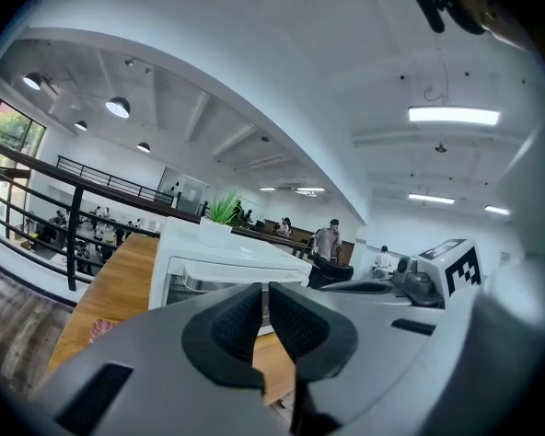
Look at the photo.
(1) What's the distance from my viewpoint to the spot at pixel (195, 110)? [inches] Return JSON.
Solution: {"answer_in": 115.1}
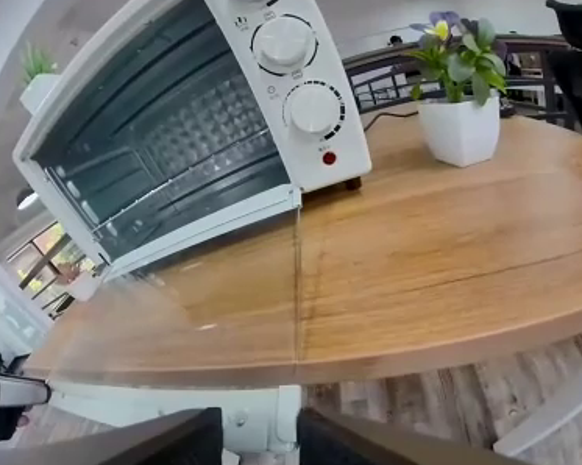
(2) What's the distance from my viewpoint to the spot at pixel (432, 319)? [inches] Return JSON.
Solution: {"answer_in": 4.1}
